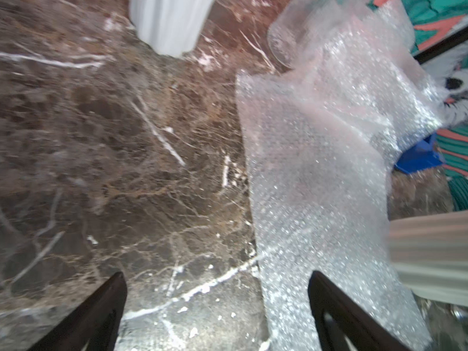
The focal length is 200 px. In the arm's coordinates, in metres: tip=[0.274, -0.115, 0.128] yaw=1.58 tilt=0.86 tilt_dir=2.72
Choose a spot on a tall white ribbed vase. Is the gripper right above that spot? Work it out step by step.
Tall white ribbed vase: pixel (167, 22)
Where the gripper would land: (165, 256)
Gap right in the image ≈ -0.024 m
Gap up in the image ≈ 0.215 m
Image right, in the arm's axes = (cos(yaw), sin(yaw)) = (cos(1.58), sin(1.58)) = (-0.009, 1.000)
Image up, in the arm's axes = (-sin(yaw), cos(yaw)) = (-1.000, -0.009)
Move = gap right × image right + gap up × image up = -0.024 × (-0.009, 1.000) + 0.215 × (-1.000, -0.009) = (-0.215, -0.026) m
New position = tip + move = (0.274, -0.115) + (-0.215, -0.026) = (0.059, -0.141) m
Length of the move = √((-0.215)² + (-0.026)²) = 0.217 m
Lined up (within 0.02 m)? 0.217 ≥ 0.02, so no
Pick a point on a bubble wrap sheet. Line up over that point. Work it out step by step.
Bubble wrap sheet: pixel (333, 118)
Where the gripper would land: (165, 256)
Gap right in the image ≈ 0.287 m
Gap up in the image ≈ 0.208 m
Image right, in the arm's axes = (cos(yaw), sin(yaw)) = (cos(1.58), sin(1.58)) = (-0.009, 1.000)
Image up, in the arm's axes = (-sin(yaw), cos(yaw)) = (-1.000, -0.009)
Move = gap right × image right + gap up × image up = 0.287 × (-0.009, 1.000) + 0.208 × (-1.000, -0.009) = (-0.211, 0.285) m
New position = tip + move = (0.274, -0.115) + (-0.211, 0.285) = (0.063, 0.170) m
Length of the move = √((-0.211)² + 0.285²) = 0.355 m
Already lined up (within 0.02 m)? 0.355 ≥ 0.02, so no
